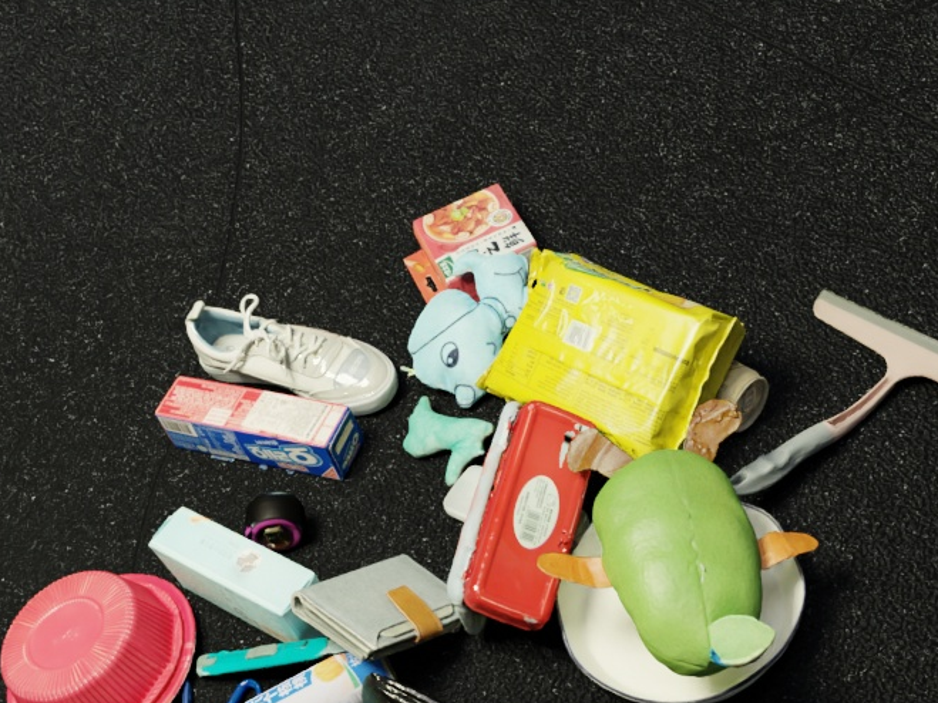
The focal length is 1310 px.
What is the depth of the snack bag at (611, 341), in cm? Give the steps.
Edges: (519, 317), (716, 395)
Real size ≈ 19.4 cm
Size in the image = √((716 − 519)² + (395 − 317)²) = 212 px
Distance = focal length × real size ÷ size in the image = 1310 × 19.4 ÷ 212 = 119.9 cm
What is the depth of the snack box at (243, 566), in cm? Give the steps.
Edges: (149, 543), (314, 631)
Real size ≈ 17.0 cm
Size in the image = √((314 − 149)² + (631 − 543)²) = 187 px
Distance = focal length × real size ÷ size in the image = 1310 × 17.0 ÷ 187 = 119.1 cm
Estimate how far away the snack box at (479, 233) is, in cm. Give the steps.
Edges: (406, 268), (518, 214)
Real size ≈ 13.2 cm
Size in the image = √((518 − 406)² + (268 − 214)²) = 124 px
Distance = focal length × real size ÷ size in the image = 1310 × 13.2 ÷ 124 = 139.5 cm
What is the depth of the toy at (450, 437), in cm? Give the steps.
Edges: (408, 418), (484, 452)
Real size ≈ 8.0 cm
Size in the image = √((484 − 408)² + (452 − 418)²) = 83 px
Distance = focal length × real size ÷ size in the image = 1310 × 8.0 ÷ 83 = 126.3 cm
